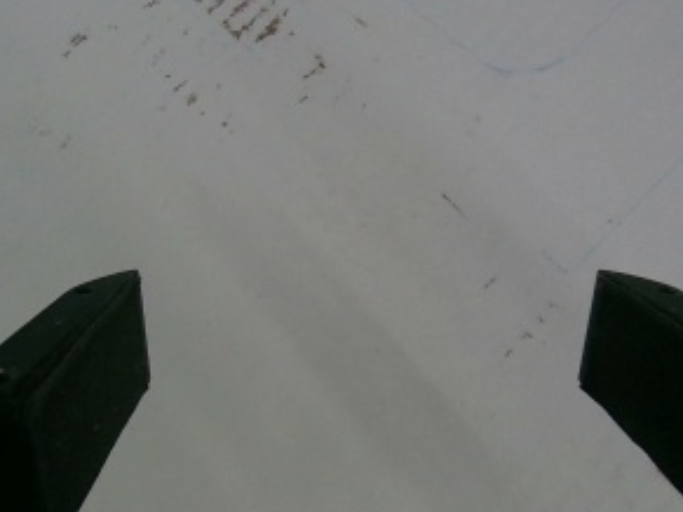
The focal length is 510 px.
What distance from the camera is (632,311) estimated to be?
87 mm

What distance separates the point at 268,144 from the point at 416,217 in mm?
80

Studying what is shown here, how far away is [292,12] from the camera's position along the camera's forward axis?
0.877 feet

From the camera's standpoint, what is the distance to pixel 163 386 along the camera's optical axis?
0.743ft

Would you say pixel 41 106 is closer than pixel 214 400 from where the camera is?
No

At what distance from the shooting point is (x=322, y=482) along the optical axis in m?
0.216

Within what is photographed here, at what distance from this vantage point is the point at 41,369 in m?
0.063

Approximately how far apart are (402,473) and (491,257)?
4.05 inches

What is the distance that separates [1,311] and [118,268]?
0.061m

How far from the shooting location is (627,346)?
0.089 m

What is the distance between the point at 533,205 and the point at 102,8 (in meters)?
0.247

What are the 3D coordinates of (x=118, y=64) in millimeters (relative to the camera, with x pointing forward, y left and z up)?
(263, 117, 101)

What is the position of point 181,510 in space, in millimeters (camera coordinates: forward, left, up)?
(215, 69, -110)

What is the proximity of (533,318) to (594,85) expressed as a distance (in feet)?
0.391

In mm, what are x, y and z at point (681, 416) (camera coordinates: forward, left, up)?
(78, -51, -24)

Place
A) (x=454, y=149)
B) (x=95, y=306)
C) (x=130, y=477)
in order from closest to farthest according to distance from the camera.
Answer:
(x=95, y=306) → (x=130, y=477) → (x=454, y=149)

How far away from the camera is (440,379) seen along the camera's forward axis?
0.224 metres

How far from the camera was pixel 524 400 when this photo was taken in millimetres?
222

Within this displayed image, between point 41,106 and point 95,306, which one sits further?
point 41,106

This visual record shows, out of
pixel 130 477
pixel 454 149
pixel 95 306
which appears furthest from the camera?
pixel 454 149

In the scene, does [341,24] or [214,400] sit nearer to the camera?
[214,400]

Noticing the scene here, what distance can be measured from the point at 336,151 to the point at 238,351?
0.106m

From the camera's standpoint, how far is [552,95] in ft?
0.832
